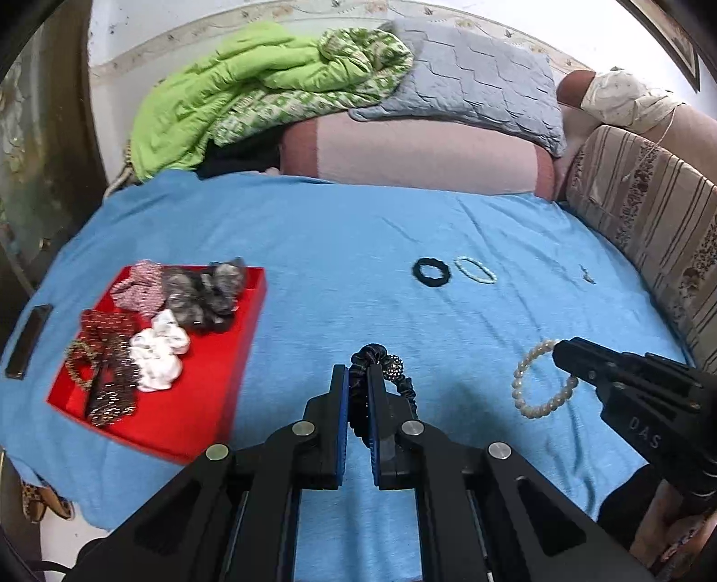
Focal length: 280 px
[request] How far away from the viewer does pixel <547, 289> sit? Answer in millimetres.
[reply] 380 millimetres
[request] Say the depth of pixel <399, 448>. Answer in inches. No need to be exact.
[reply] 3 inches
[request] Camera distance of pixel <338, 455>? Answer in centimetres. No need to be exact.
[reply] 7 centimetres
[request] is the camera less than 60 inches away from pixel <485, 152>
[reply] yes
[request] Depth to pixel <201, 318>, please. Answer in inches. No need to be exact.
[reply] 10 inches
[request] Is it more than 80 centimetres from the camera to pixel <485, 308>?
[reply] no
